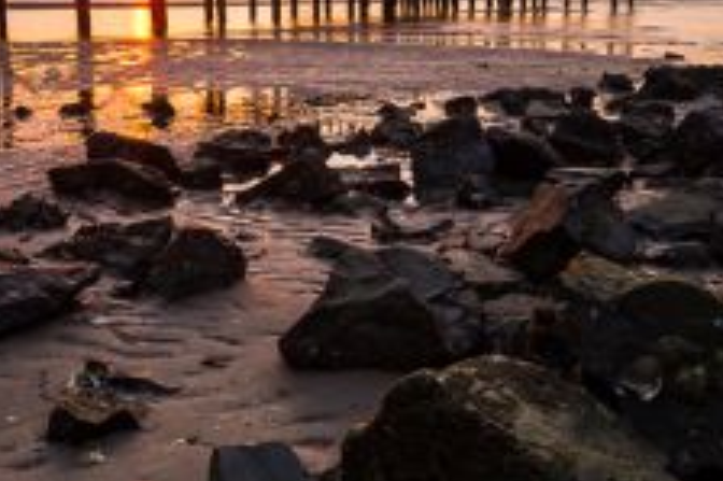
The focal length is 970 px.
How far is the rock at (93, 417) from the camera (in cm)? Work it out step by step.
Opposite edges: (46, 417), (142, 417)
Actual size ≈ 35.8 cm
Size in pixels = 142 - 46 = 96 px
Distance from the camera = focal length · actual size / size in pixels = 970 · 35.8 / 96 = 361.7 cm
